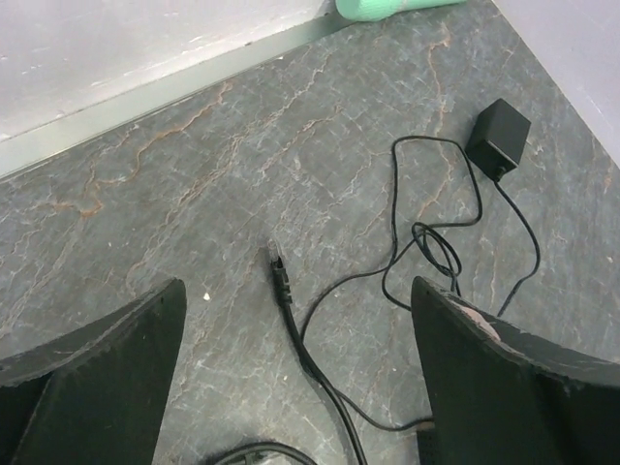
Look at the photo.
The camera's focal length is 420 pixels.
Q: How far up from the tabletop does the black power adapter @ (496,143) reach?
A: It stands 0.032 m high.
